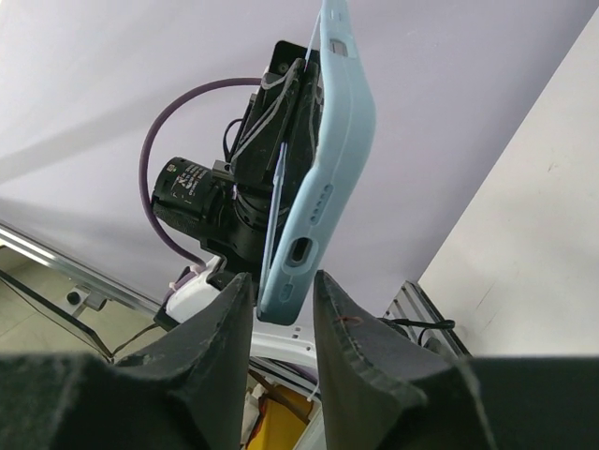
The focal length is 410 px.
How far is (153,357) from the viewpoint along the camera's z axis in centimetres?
7.1

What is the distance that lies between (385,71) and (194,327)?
2.363ft

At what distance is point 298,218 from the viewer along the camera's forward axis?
0.101 m

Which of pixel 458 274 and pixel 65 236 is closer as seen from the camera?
pixel 458 274

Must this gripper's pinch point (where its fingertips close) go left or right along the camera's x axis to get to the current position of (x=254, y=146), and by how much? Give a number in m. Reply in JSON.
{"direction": "left", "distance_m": 0.022}

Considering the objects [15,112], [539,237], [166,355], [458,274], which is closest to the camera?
[166,355]

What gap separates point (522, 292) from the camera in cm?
48.0

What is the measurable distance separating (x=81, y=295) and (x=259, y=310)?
807 mm

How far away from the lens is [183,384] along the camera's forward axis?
4.5 centimetres

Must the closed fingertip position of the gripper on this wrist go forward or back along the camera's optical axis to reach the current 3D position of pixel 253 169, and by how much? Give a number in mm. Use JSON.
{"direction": "forward", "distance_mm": 99}

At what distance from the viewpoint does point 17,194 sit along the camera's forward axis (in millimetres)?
791

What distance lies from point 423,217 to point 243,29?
0.479 m

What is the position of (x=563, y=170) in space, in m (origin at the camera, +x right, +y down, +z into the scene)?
(0.343, -0.071, 0.529)

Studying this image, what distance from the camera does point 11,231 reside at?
79.9 cm

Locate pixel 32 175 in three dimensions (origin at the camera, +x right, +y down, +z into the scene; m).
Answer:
(-0.529, -0.097, 0.781)

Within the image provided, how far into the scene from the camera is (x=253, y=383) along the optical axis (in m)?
3.579

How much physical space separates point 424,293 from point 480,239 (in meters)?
0.144

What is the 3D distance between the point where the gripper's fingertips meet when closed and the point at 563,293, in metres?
0.390

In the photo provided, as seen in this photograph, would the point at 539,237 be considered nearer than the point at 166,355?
No

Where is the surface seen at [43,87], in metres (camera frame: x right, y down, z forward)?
(-0.480, -0.257, 0.741)

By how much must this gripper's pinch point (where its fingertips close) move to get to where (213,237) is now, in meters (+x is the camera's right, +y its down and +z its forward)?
(-0.071, -0.008, 0.207)

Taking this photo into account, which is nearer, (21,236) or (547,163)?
(547,163)

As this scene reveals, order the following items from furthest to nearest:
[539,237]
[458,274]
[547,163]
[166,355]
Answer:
[458,274] > [547,163] > [539,237] > [166,355]

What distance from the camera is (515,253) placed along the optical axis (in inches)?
20.97

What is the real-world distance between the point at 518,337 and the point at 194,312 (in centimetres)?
37.1

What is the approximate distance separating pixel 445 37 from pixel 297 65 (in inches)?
24.38

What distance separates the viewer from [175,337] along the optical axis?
8.6cm
